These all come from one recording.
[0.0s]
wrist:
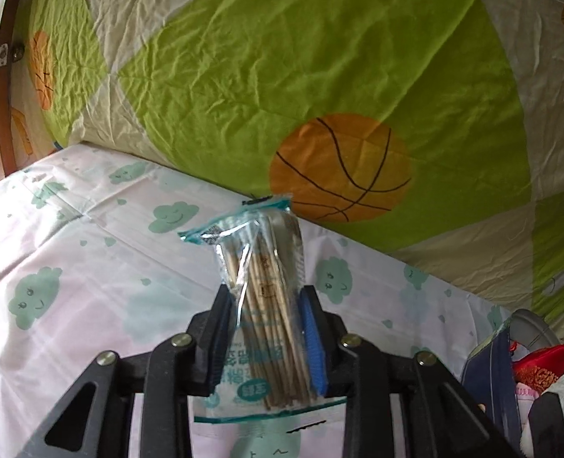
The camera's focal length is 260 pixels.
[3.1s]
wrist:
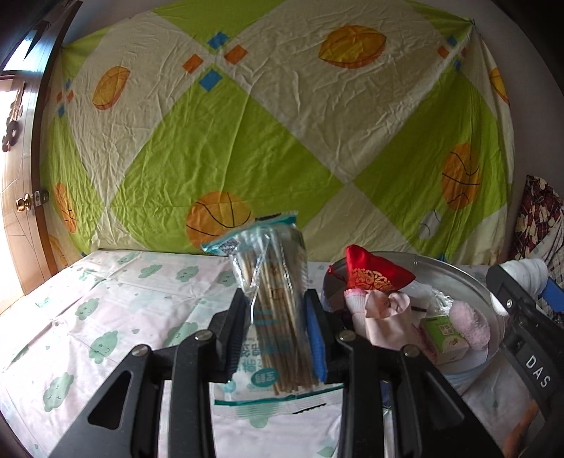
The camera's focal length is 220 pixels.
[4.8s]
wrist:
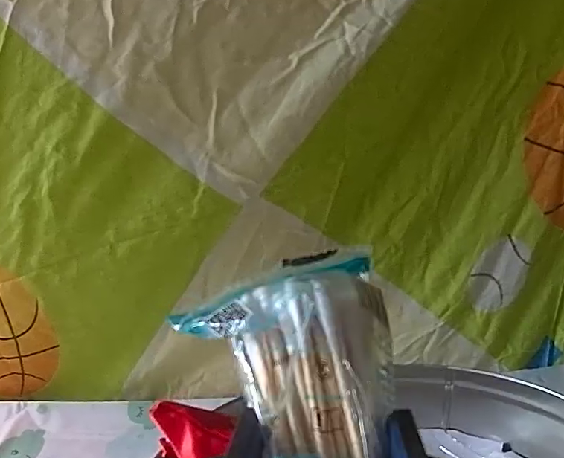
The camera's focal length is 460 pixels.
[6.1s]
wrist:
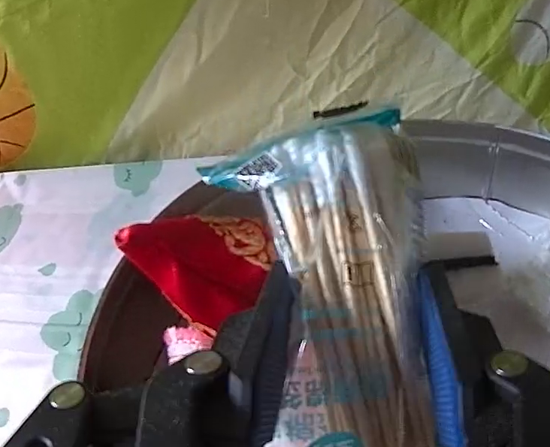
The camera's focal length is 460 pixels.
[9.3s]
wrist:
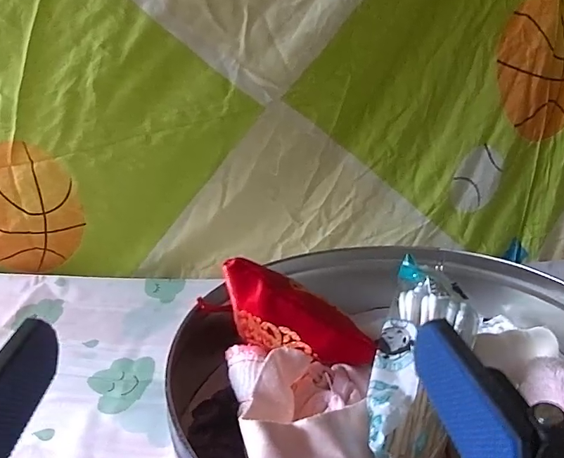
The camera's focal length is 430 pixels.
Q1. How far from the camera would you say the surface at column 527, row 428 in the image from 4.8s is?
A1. 0.244 m.

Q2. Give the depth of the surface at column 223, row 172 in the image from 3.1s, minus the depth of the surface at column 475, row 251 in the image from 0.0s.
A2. 0.096 m.

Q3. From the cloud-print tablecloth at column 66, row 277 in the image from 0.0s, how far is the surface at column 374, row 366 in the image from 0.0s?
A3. 0.231 m.

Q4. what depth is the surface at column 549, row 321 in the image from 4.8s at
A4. 0.374 m.

